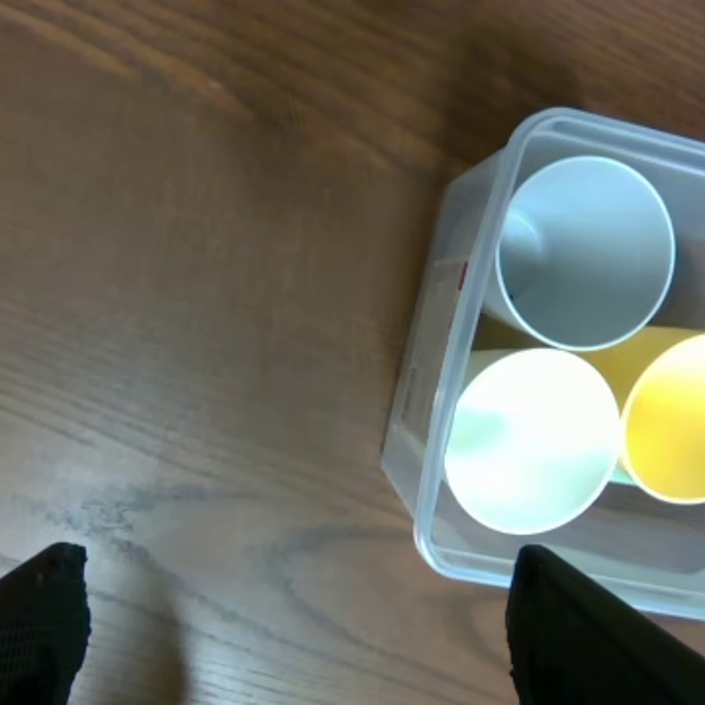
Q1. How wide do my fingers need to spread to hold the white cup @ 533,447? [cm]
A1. About 6.8 centimeters.

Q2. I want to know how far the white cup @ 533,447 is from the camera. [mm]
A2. 263 millimeters.

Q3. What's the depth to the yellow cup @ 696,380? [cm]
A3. That's 27.7 centimeters.

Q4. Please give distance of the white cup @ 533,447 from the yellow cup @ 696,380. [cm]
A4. It's about 8.3 centimeters.

